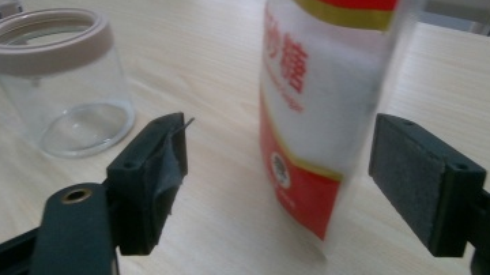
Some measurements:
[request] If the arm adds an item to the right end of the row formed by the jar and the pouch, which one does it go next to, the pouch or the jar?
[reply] The pouch.
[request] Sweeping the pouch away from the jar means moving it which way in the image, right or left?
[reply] Right.
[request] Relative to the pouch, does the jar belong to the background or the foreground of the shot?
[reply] The background.
